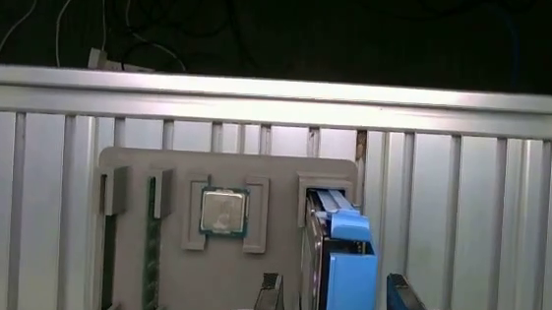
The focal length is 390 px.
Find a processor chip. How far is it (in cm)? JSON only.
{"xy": [223, 207], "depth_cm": 29.8}
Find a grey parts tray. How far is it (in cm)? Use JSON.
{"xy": [160, 269], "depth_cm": 30.8}
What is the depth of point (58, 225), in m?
0.309
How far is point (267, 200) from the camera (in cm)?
30.3
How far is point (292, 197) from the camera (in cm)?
31.2
